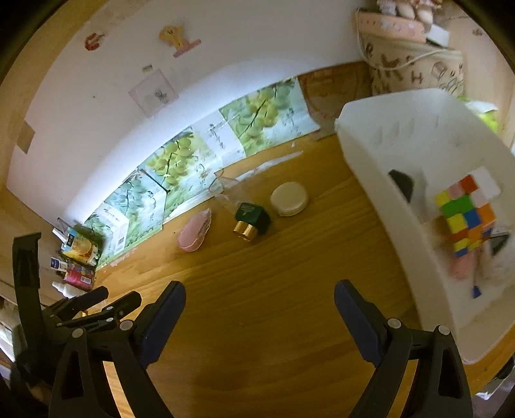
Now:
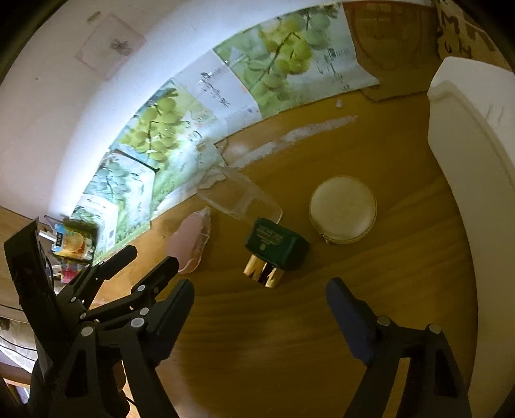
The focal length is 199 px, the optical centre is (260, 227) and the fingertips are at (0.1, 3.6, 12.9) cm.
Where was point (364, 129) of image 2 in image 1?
[306, 157]
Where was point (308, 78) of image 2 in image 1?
[276, 129]
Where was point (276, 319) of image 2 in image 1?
[252, 266]
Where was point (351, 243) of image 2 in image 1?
[293, 215]
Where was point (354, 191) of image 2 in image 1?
[294, 188]
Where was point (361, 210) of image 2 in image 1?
[298, 196]
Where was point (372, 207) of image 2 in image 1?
[304, 194]
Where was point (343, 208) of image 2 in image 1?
[288, 196]
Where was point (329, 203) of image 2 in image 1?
[280, 194]
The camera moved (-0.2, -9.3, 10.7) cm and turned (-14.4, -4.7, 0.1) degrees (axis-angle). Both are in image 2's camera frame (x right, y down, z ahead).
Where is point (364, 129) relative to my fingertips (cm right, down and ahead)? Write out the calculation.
In image 1: (306, 157)
Lens distortion: too large to triangulate
Depth by eye: about 15.8 cm
Right of the camera: about 10.1 cm
Down from the camera: about -9.6 cm
Offset = (right, down, depth) - fingertips = (10.1, -9.6, 15.8) - (0.1, 3.6, 12.9) = (10.0, -13.2, 2.9) cm
If I closed now, would that point be between the fingertips? no
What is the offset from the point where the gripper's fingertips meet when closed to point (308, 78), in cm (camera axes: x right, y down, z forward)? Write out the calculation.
In image 1: (276, 129)
Lens distortion: too large to triangulate
Depth by eye: about 19.8 cm
Right of the camera: about 6.2 cm
Down from the camera: about -19.2 cm
Offset = (right, down, depth) - fingertips = (6.2, -19.2, 19.8) - (0.1, 3.6, 12.9) = (6.1, -22.8, 6.9) cm
If I closed now, would that point be between the fingertips? no
